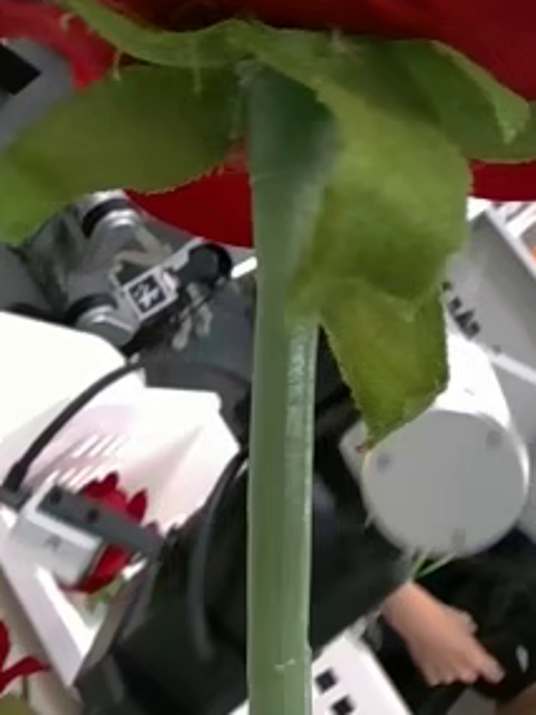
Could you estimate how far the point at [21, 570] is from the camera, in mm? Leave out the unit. 631
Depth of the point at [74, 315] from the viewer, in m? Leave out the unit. 2.465
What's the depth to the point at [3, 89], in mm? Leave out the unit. 4094
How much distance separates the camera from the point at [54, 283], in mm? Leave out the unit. 2518
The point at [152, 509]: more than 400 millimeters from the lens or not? yes
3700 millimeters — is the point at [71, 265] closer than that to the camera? yes
